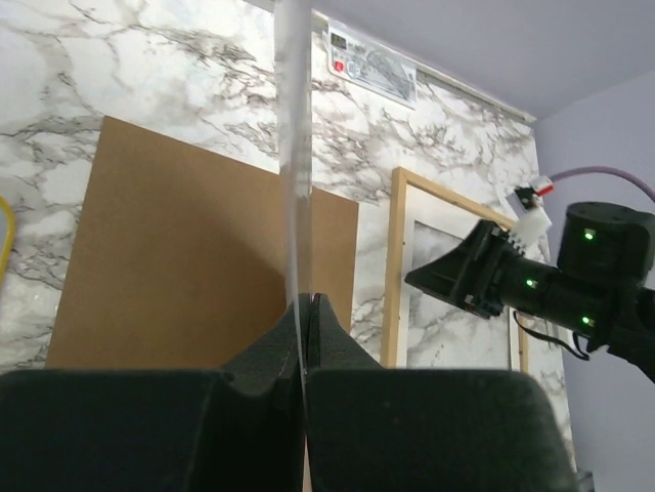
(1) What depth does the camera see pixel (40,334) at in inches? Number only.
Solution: 12.3
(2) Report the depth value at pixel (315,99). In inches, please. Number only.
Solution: 20.4
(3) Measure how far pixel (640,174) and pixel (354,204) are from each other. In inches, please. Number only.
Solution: 23.7
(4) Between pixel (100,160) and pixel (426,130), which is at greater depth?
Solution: pixel (426,130)
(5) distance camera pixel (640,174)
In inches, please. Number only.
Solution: 29.5
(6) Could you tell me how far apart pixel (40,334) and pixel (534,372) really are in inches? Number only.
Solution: 29.8
